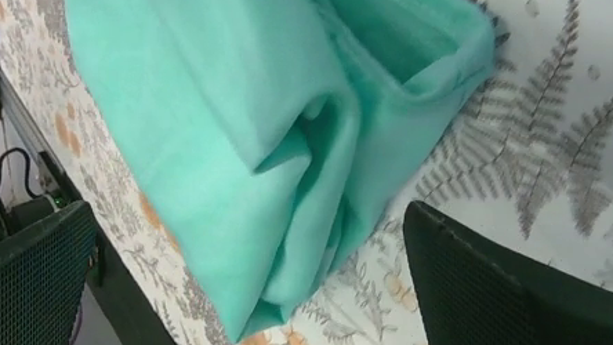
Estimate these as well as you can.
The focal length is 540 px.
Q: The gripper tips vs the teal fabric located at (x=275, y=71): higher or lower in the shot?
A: lower
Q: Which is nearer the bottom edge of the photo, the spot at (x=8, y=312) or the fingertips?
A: the spot at (x=8, y=312)
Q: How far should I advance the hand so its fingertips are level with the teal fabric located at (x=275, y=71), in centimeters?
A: 4 centimeters
